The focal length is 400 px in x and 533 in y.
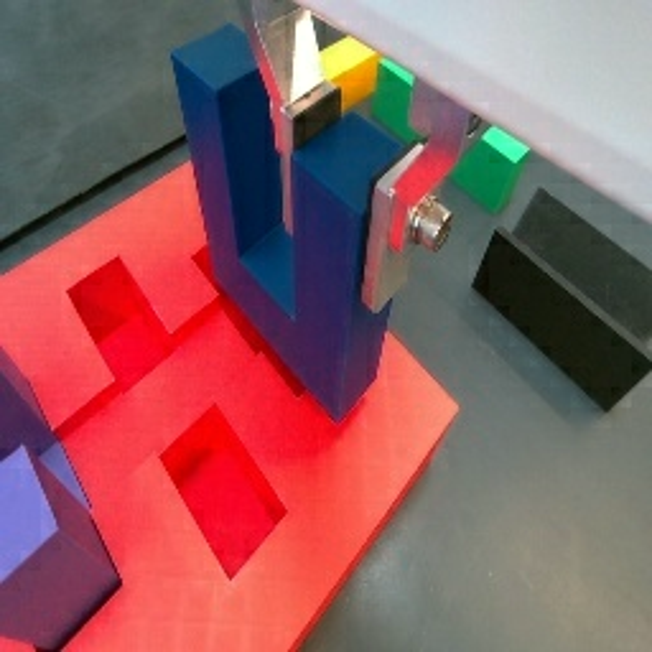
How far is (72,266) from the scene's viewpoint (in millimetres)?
246

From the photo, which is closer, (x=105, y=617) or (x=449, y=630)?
(x=105, y=617)

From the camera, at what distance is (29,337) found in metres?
0.222

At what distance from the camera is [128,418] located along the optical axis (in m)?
0.215

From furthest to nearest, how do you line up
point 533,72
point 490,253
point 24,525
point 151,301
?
point 490,253
point 151,301
point 24,525
point 533,72

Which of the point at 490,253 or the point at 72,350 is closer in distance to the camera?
the point at 72,350

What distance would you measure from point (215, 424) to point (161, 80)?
275 millimetres

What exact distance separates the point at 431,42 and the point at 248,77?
9.9cm

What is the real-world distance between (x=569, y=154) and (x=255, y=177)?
0.452 feet

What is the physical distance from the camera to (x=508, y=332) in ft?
1.029

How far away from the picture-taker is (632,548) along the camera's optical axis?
244mm

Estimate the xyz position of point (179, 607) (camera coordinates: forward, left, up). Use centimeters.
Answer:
(16.8, 5.9, -8.9)

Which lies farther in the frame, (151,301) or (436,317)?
(436,317)

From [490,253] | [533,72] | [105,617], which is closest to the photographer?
[533,72]

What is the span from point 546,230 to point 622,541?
0.186 metres

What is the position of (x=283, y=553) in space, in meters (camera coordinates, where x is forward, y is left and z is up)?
(0.180, 0.016, -0.077)

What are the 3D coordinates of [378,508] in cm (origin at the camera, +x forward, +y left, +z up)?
(19.2, -2.9, -6.5)

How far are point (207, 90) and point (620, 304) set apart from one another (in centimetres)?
32.9

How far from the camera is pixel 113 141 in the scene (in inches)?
13.97

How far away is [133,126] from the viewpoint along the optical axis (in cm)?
36.3

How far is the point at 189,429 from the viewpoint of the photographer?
216 mm

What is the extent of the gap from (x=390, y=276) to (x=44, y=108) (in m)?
0.337

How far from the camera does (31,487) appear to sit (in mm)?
132
